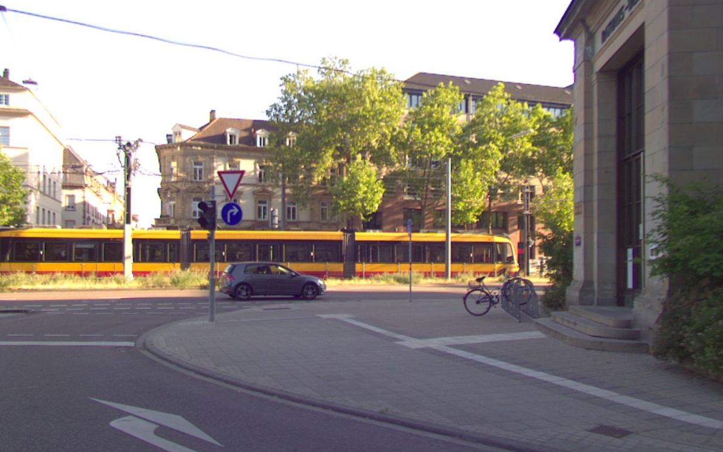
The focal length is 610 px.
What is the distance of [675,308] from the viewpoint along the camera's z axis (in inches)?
342

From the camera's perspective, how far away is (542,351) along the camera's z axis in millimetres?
10084

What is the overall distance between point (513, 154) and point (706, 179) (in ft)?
170

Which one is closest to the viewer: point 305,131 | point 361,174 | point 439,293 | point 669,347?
point 669,347

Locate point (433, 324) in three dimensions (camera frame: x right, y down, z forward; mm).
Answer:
(1693, 2289, 14619)

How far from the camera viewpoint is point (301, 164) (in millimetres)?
53224

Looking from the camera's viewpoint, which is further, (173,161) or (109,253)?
(173,161)

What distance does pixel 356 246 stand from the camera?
41.9m

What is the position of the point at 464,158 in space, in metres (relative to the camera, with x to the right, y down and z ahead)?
(9.33, -5.99, 57.14)

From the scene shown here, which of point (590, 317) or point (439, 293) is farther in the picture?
point (439, 293)

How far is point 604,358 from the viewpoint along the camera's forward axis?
936 cm

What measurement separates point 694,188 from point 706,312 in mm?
2630

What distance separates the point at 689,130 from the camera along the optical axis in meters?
9.51

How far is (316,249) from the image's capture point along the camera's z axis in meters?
43.6

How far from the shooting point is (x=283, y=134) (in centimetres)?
5855

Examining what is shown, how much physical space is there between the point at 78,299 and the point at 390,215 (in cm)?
4866

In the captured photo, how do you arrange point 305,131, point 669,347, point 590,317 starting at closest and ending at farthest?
point 669,347
point 590,317
point 305,131

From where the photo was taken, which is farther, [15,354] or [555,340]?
[555,340]

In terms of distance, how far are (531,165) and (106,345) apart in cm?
5518

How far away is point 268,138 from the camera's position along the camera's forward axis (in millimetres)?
56658

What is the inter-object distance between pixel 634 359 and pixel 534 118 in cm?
5601

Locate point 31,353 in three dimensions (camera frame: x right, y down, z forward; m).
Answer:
(-5.57, 2.09, 9.75)

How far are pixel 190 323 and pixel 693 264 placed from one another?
11356 mm
